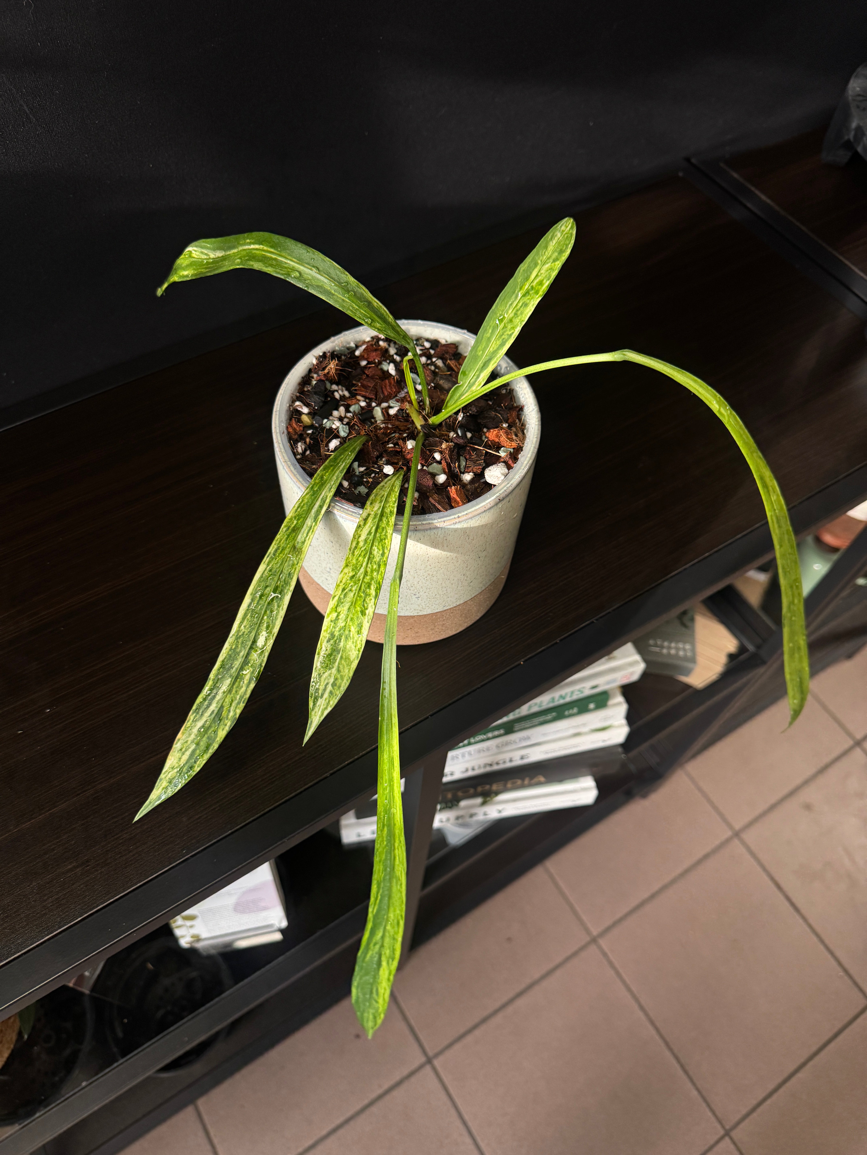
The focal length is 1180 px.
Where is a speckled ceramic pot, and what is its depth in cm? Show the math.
Location: (435, 538)
Opposite edges: (340, 333), (462, 628)
Apparent size = sqrt((462 - 340)^2 + (628 - 333)^2) = 319 px
True size: about 16.4 cm
Distance = focal length * true size / apparent size = 1180 * 16.4 / 319 = 60.7 cm
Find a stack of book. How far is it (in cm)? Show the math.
Location: (532, 755)
Opposite edges: (345, 843), (643, 670)
Apparent size = sqrt((643 - 345)^2 + (843 - 670)^2) = 345 px
True size: about 27.3 cm
Distance = focal length * true size / apparent size = 1180 * 27.3 / 345 = 93.4 cm
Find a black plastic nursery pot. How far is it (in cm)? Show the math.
Location: (157, 994)
Opposite edges: (103, 1025), (222, 960)
Apparent size = sqrt((222 - 103)^2 + (1025 - 960)^2) = 136 px
True size: about 9.7 cm
Distance = focal length * true size / apparent size = 1180 * 9.7 / 136 = 84.2 cm
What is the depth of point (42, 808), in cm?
60.5
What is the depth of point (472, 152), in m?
0.819
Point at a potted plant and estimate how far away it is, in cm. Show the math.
Location: (379, 536)
Opposite edges: (368, 1033), (558, 224)
Apparent size = sqrt((558 - 368)^2 + (1033 - 224)^2) = 831 px
True size: about 39.6 cm
Distance = focal length * true size / apparent size = 1180 * 39.6 / 831 = 56.2 cm
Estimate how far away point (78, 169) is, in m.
0.679
